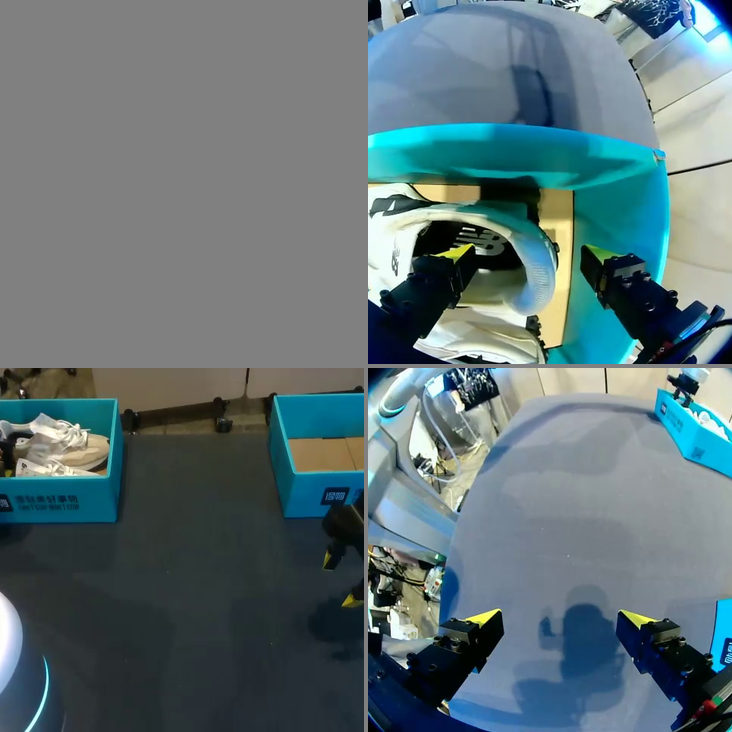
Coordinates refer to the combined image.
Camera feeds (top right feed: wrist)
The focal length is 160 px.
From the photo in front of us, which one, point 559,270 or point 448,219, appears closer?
point 448,219

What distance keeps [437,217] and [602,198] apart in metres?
0.137

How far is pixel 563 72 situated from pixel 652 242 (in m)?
0.295

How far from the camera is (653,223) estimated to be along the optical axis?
0.285 feet

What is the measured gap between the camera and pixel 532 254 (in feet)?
0.249

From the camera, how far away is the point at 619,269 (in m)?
0.064

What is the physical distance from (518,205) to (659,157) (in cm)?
14.5

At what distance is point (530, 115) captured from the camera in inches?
8.47

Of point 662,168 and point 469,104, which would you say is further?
point 469,104

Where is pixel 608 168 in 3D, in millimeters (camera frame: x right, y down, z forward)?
(39, -9, 101)

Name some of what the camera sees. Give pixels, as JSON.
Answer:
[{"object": "shoe", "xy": [372, 227]}]

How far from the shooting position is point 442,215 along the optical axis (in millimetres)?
83

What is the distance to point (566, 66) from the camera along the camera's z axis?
254 millimetres

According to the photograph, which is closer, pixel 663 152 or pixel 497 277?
pixel 663 152

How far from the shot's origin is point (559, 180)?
5.69 inches

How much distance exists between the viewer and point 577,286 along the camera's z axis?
17.5 centimetres

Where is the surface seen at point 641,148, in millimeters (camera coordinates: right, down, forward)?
(52, -19, 78)

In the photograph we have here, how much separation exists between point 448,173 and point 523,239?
3.22 inches
